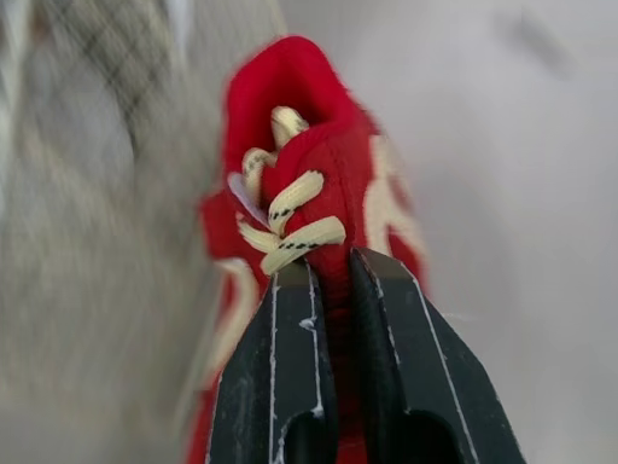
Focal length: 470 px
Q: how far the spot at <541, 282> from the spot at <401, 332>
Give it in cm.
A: 13.2 cm
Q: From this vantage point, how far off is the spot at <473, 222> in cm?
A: 19.8 cm
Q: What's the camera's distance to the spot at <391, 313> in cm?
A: 7.1 cm
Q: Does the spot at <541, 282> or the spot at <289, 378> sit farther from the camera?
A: The spot at <541, 282>
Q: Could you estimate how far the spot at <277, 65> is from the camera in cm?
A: 13.1 cm
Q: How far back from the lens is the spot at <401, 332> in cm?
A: 6.8 cm
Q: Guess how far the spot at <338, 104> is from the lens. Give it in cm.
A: 12.0 cm
